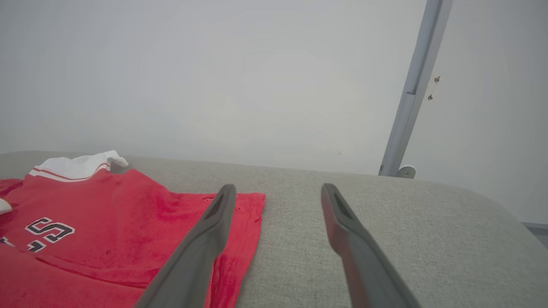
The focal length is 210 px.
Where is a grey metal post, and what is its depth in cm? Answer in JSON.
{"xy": [392, 152], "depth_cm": 52.8}
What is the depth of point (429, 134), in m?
0.507
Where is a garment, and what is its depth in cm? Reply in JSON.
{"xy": [94, 229], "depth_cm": 24.4}
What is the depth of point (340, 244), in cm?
8.0
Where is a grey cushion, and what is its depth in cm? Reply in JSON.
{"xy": [469, 258], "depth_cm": 22.3}
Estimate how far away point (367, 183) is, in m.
0.343
